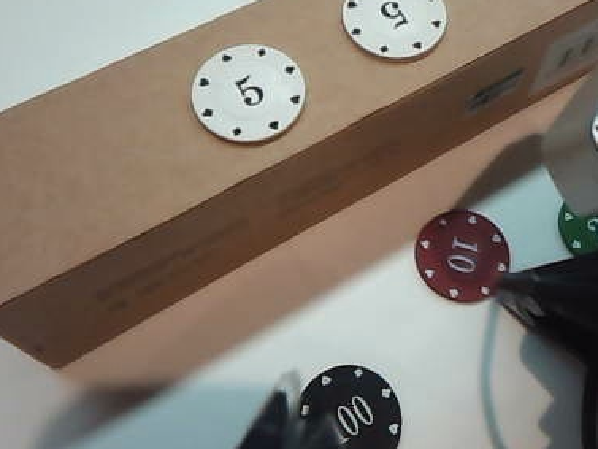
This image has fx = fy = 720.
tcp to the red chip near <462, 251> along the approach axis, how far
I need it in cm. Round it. Looks like 17 cm.
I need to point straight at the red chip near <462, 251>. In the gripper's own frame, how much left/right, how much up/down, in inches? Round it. It's 2 in to the right and 4 in down in the gripper's frame.
